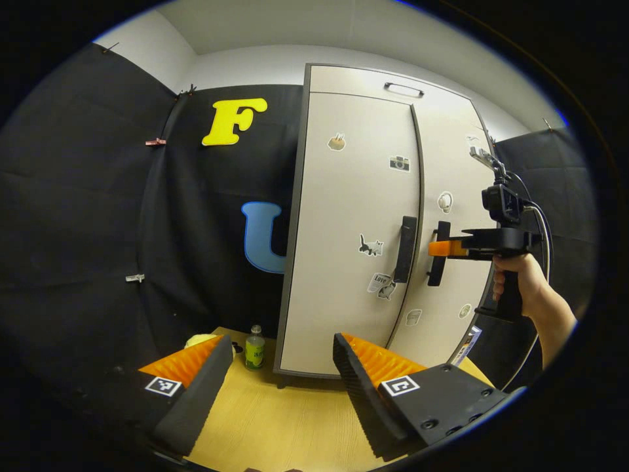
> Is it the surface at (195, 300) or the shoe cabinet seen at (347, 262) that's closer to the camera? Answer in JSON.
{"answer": "shoe cabinet seen at (347, 262)"}
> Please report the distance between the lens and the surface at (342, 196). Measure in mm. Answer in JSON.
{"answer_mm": 421}
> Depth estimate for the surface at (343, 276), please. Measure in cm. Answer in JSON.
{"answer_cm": 43.2}
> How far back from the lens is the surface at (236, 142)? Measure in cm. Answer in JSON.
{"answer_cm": 77.7}
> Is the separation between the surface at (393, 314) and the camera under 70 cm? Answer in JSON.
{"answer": true}
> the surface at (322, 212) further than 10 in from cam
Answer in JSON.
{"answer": true}
